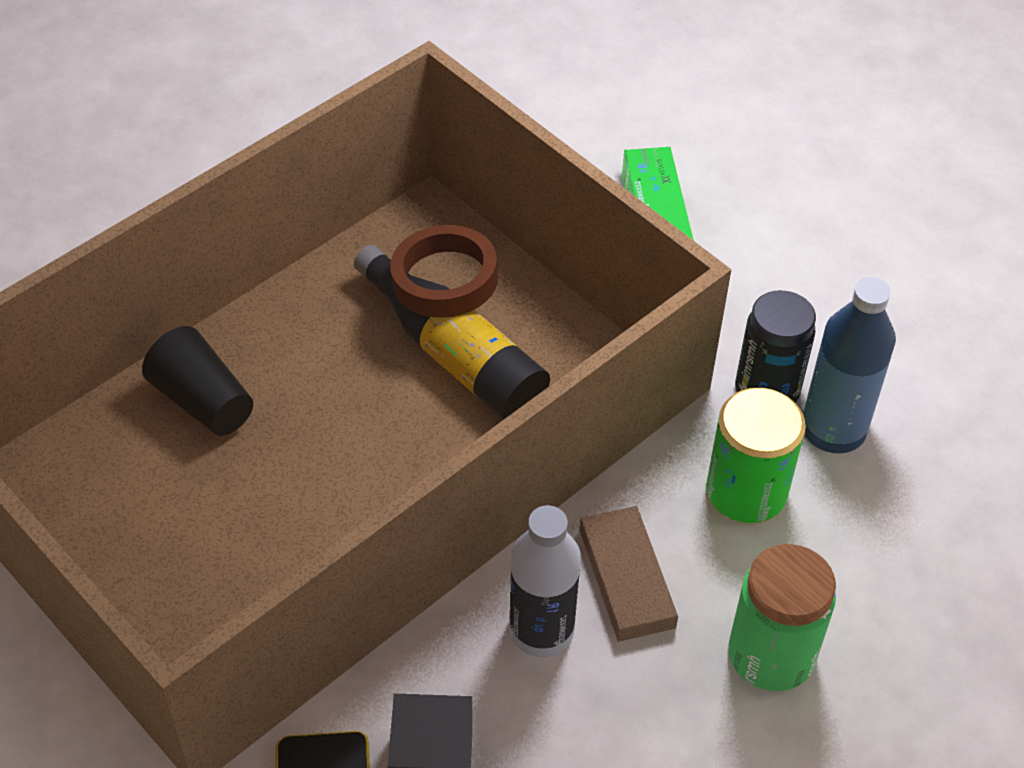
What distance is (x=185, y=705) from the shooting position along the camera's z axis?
1.242 metres

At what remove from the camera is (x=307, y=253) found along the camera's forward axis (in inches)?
66.32

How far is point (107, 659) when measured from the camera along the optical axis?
131.7 centimetres

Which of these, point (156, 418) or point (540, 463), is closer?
point (540, 463)

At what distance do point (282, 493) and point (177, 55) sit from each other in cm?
61.0

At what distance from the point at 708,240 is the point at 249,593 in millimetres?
598

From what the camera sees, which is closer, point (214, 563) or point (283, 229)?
point (214, 563)

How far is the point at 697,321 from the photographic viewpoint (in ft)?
4.836

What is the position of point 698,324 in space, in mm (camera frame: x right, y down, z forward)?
(164, -52, 1480)

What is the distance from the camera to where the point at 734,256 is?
169.6 centimetres

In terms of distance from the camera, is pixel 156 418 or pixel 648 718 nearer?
pixel 648 718

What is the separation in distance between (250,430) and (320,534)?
0.134m

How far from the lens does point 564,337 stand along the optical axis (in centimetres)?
162.4

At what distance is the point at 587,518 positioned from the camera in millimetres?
1474

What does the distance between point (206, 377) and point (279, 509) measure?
13.7 centimetres

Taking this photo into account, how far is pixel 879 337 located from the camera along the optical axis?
4.702ft

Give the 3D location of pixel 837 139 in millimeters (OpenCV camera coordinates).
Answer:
(349, -262, 1802)
